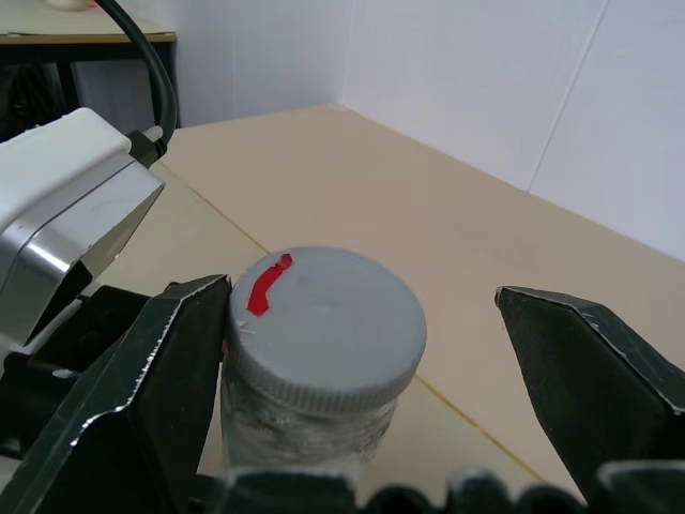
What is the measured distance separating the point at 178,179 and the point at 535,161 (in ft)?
1.65

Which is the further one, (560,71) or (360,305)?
(560,71)

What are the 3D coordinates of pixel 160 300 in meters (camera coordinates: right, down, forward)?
(-0.033, 0.008, 0.079)

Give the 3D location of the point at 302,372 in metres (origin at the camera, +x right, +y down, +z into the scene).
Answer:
(-0.006, 0.022, 0.082)

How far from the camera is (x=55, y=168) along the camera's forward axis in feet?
0.28

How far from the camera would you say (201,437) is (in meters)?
0.07

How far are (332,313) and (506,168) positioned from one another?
64.5 cm

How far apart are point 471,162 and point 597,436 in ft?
2.23

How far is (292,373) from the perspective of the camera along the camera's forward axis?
8.1 cm

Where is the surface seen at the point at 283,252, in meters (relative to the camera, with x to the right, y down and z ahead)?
(-0.012, -0.002, 0.101)

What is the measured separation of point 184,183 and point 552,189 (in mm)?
513

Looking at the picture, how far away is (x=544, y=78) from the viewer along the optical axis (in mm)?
578

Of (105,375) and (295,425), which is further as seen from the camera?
(295,425)

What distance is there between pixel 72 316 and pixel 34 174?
0.05m

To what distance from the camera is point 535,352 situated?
0.09 metres

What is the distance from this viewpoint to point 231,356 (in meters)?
0.09

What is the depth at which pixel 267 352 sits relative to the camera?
0.08m

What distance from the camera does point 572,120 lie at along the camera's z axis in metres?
0.57

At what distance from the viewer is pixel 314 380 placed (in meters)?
0.08

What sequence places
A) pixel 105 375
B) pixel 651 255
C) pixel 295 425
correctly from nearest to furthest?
1. pixel 105 375
2. pixel 295 425
3. pixel 651 255

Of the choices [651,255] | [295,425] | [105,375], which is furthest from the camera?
[651,255]
